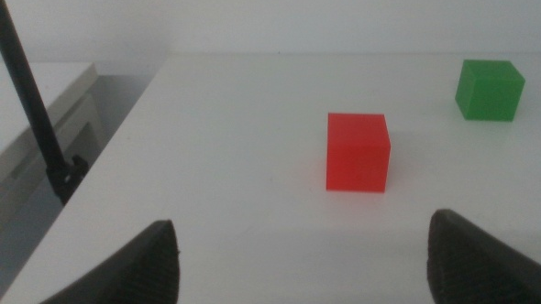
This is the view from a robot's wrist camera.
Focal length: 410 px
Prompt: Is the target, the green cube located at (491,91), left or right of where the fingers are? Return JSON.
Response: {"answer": "right"}

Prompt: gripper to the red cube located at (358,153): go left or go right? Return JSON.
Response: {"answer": "right"}

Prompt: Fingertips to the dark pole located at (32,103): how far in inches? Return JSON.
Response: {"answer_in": 17.1}

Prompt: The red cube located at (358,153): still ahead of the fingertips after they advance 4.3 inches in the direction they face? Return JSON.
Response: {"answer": true}

